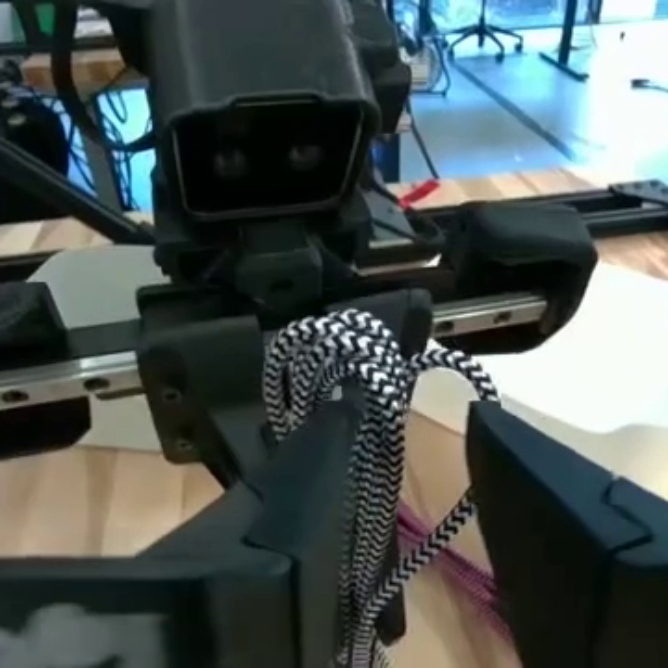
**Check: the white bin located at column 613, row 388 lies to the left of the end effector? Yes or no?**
No

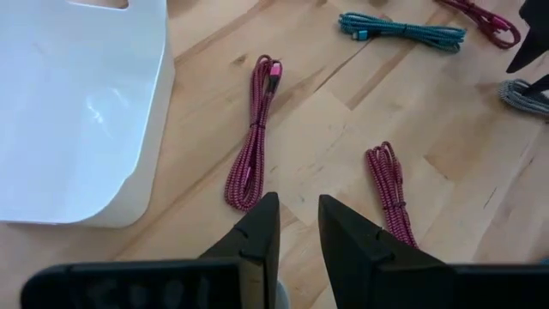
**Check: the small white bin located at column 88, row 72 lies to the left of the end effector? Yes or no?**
Yes

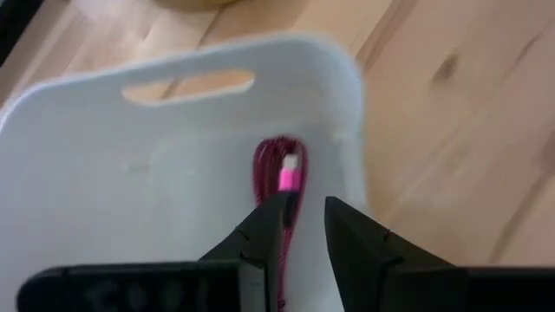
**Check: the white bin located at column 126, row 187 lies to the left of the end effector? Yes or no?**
Yes

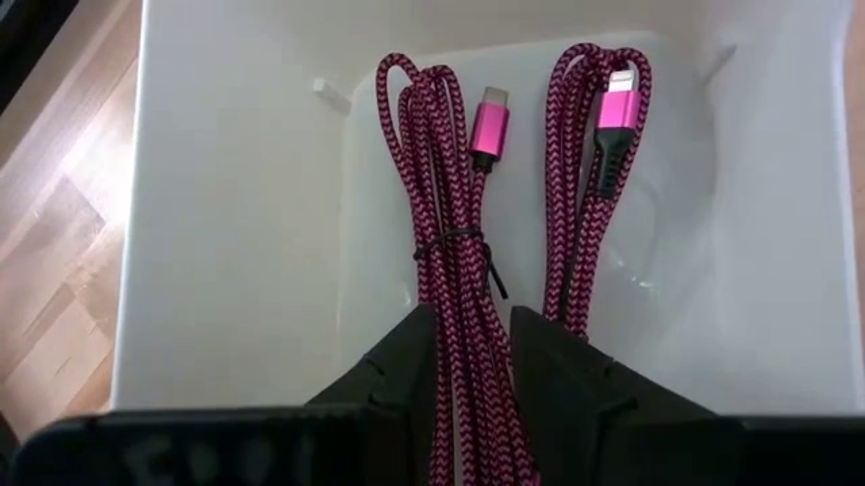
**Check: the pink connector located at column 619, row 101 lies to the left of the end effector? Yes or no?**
No

